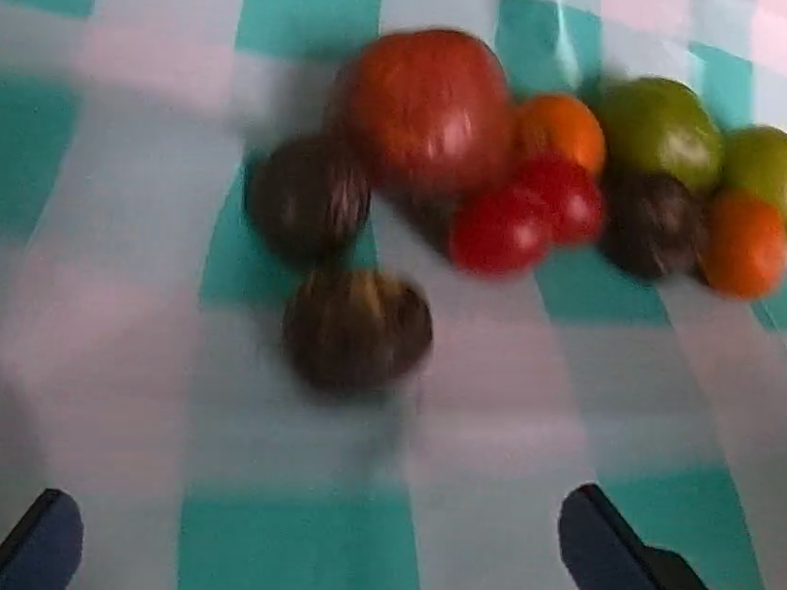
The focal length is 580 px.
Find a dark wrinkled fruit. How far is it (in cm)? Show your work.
Pixel: (358, 330)
Edges: (282, 319), (431, 346)
Span in the image = √((431 − 282)² + (346 − 319)²) = 151 px
Physical span ≈ 4.0 cm
Depth = focal length × physical span / span in the image = 580 × 4.0 / 151 = 15.4 cm
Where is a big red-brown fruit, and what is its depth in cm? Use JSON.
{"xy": [433, 110], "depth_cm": 16.0}
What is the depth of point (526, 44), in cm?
22.6
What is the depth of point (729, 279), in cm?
19.0
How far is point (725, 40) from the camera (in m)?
0.227
